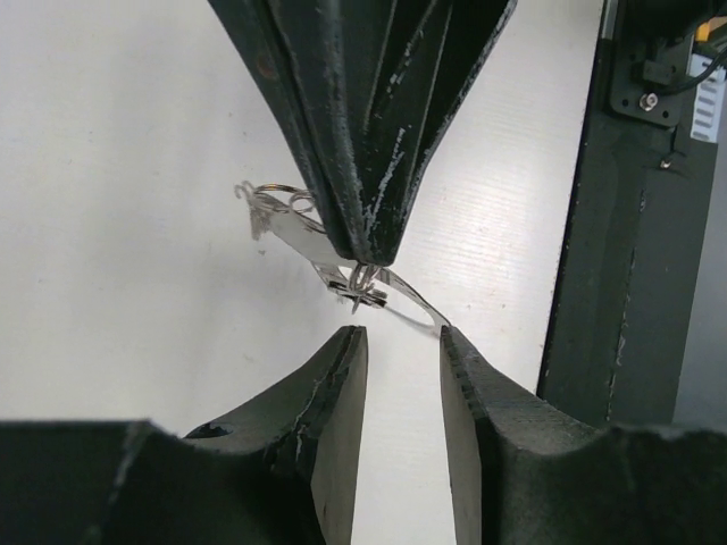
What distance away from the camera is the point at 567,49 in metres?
0.39

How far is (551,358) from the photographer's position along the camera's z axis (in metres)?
0.40

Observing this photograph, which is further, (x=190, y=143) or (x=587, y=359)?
(x=587, y=359)

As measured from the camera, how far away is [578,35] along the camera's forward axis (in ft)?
1.30

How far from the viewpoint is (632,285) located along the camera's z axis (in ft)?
1.33

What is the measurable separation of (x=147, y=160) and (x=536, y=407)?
1.132 ft

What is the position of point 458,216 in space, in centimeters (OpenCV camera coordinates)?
(7.5, -4.4, 38.6)

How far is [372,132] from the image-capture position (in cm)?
10.8

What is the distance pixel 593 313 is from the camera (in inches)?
15.78

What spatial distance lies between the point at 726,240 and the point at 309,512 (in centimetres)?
48.7

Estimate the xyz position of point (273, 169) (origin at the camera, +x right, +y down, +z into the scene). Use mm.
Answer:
(-65, -75, 370)

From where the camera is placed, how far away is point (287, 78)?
9.6 centimetres

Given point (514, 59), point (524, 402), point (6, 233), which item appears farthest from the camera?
point (514, 59)

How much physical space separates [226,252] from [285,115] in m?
0.27

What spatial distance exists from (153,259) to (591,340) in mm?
348

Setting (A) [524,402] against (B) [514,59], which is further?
(B) [514,59]

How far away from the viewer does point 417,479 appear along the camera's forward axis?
0.39 metres
